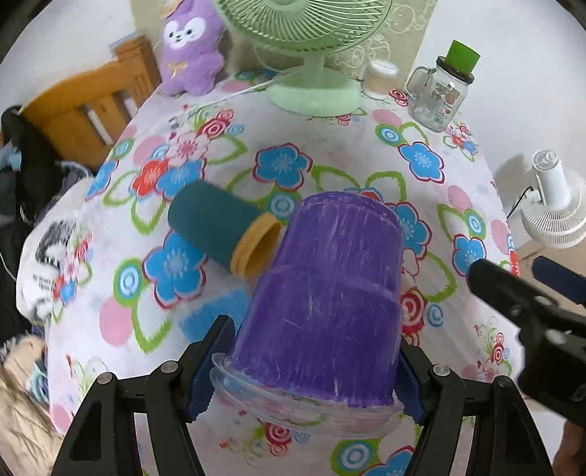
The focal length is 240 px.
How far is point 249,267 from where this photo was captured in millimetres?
241

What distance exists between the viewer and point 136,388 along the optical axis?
6.2 centimetres

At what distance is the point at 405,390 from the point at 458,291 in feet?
0.769

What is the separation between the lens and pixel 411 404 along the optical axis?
6.3cm

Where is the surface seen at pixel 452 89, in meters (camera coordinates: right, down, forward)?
(0.259, -0.255, 0.277)

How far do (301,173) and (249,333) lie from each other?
0.254 m

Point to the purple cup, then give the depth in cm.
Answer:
(332, 300), 6.8 cm

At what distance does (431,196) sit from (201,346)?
33.1 cm

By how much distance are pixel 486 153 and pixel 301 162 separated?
62.4 cm

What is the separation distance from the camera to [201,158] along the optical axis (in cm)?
30.8

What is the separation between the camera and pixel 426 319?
0.225m

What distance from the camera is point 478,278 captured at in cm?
8.6

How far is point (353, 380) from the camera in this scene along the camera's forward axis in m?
0.057

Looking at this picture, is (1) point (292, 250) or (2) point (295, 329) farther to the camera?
(1) point (292, 250)

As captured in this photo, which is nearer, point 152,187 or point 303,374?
point 303,374

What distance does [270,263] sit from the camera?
247mm

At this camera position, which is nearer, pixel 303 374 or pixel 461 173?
pixel 303 374

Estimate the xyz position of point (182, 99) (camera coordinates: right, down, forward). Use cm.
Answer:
(-21.6, -27.4, 37.8)
